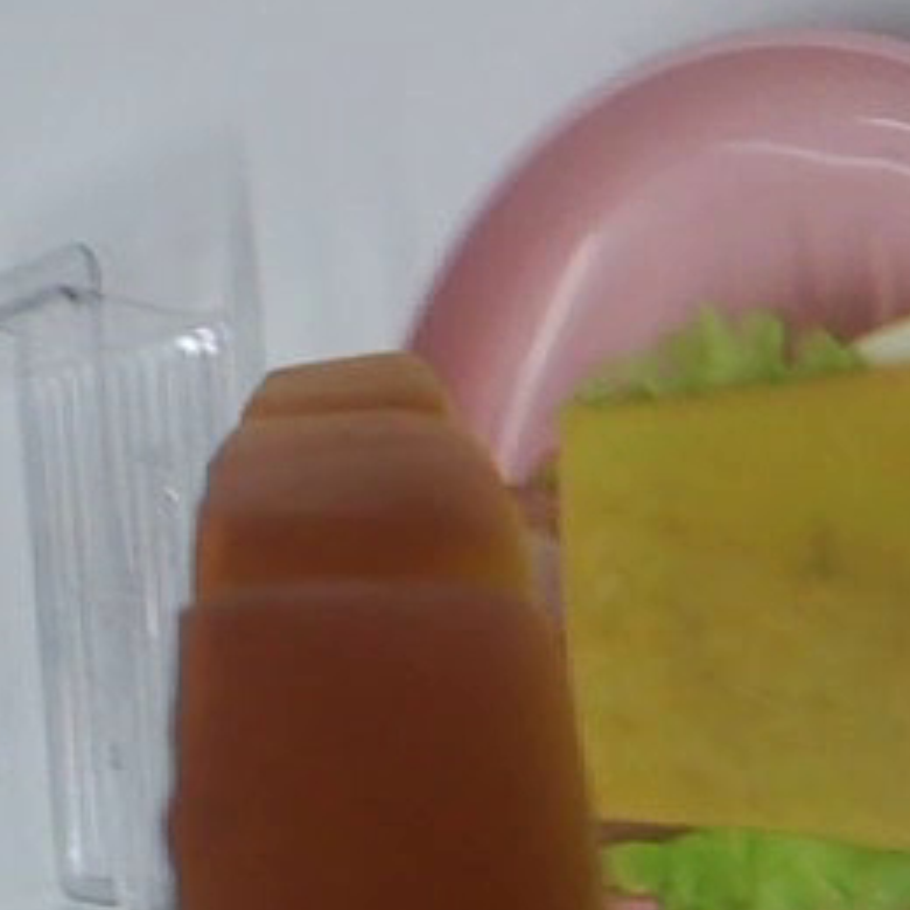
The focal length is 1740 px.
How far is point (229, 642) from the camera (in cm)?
8.2
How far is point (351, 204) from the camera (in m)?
0.446
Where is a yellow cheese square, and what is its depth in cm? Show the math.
Pixel: (771, 558)
Endpoints: (767, 387), (780, 828)
Size in pixels = √((780 − 767)² + (828 − 387)²) = 441 px
Physical size ≈ 7.9 cm
Distance from the camera = focal length × physical size / size in pixels = 1740 × 7.9 / 441 = 31.2 cm
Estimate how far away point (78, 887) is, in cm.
56.6
